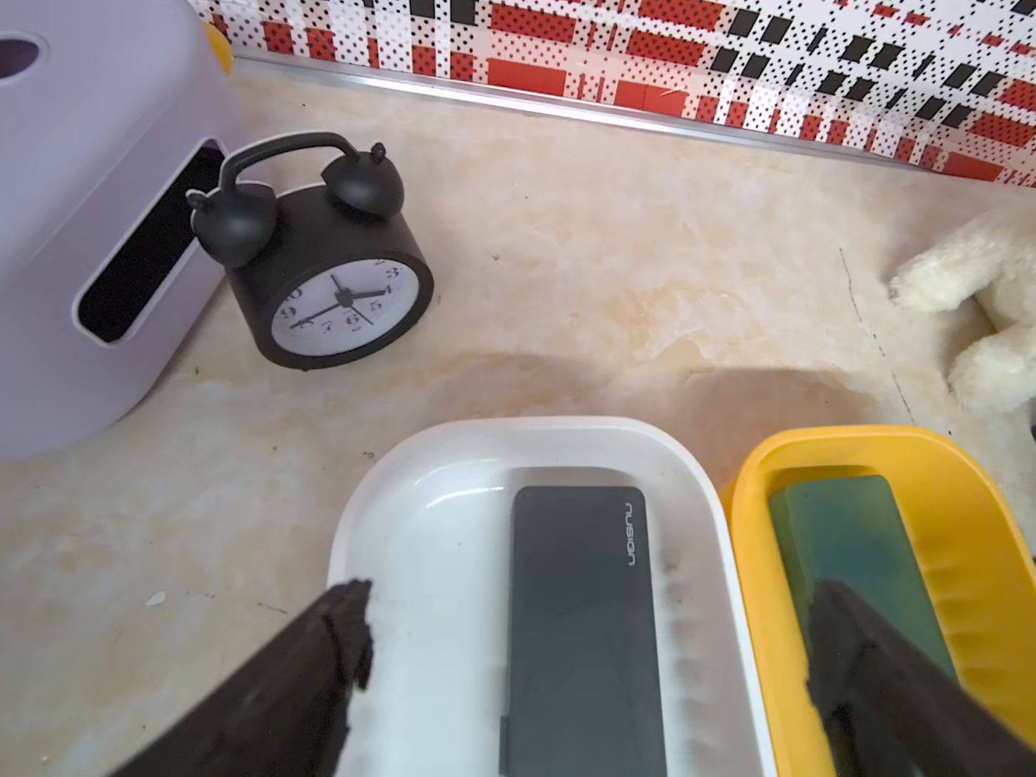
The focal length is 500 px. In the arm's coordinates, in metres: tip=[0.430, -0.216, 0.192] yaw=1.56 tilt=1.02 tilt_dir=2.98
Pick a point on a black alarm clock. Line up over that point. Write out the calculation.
Black alarm clock: at (333, 270)
Going straight down, the gripper lands at: (503, 626)
Gap right in the picture ≈ -0.090 m
Gap up in the picture ≈ 0.128 m
Picture right, in the arm's axes = (cos(yaw), sin(yaw)) = (cos(1.56), sin(1.56)) = (0.011, 1.000)
Picture up, in the arm's axes = (-sin(yaw), cos(yaw)) = (-1.000, 0.011)
Move = gap right × picture right + gap up × picture up = -0.090 × (0.011, 1.000) + 0.128 × (-1.000, 0.011) = (-0.129, -0.089) m
New position = tip + move = (0.430, -0.216) + (-0.129, -0.089) = (0.301, -0.305) m
Distance to move = √((-0.129)² + (-0.089)²) = 0.157 m
Lined up before the move (within 0.02 m)? 0.157 ≥ 0.02, so no
